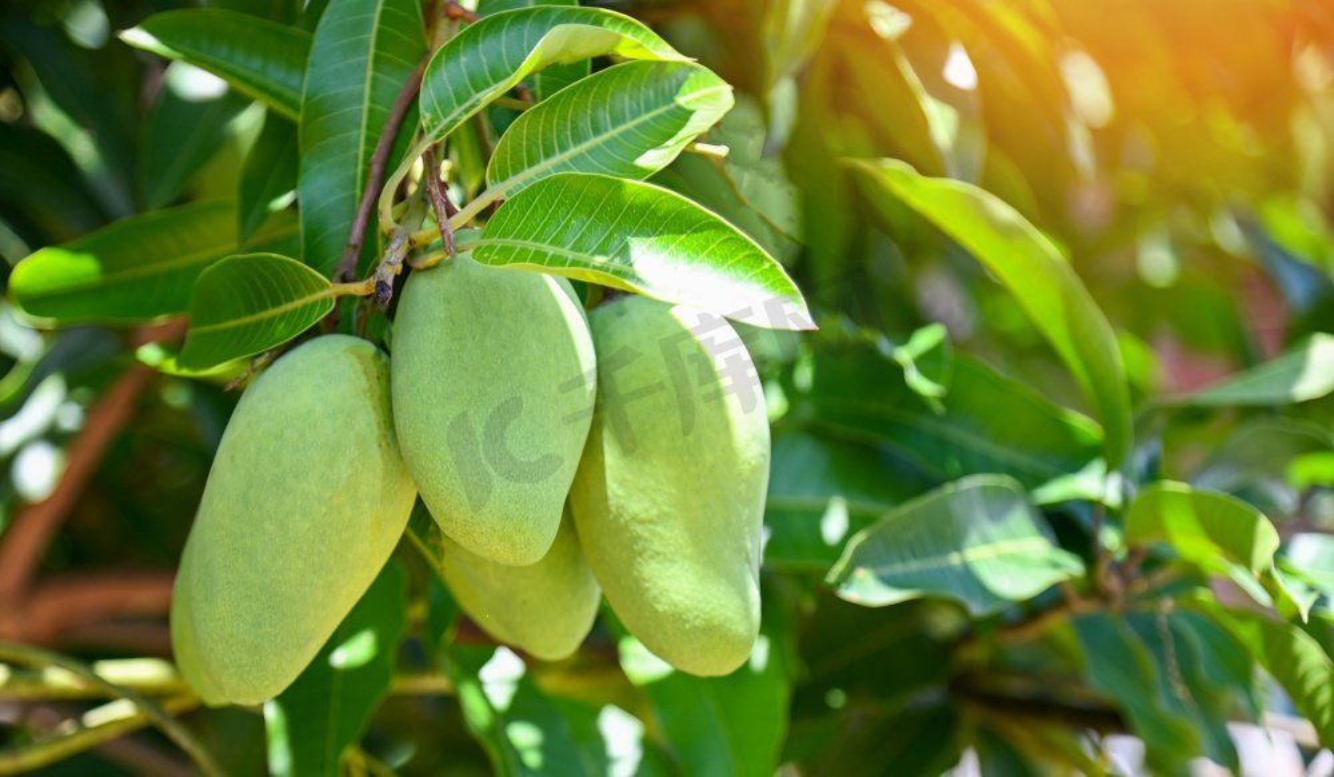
Q: Calculate the distance from the mango cluster near (496, 478) to the mango leaf near (640, 247).
A: Straight line: 3.3 in.
Q: Tell me the distance from the camera to the pale green mango near (677, 481).
A: It's about 25.9 in away.
Q: the depth at the surface at (420, 434)?
A: Somewhere near 24.2 in.
